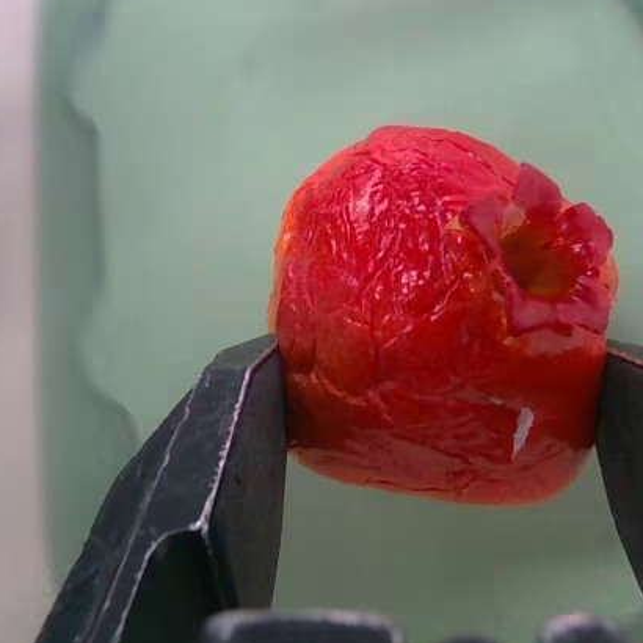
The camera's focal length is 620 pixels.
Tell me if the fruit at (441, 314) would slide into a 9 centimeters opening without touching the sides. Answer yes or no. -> yes
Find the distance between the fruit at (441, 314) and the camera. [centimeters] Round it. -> 8 centimeters
